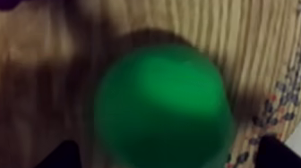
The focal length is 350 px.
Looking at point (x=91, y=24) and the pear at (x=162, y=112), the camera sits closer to the pear at (x=162, y=112).
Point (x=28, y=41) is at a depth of 19.4cm.
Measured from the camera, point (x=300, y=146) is 22.8cm away.
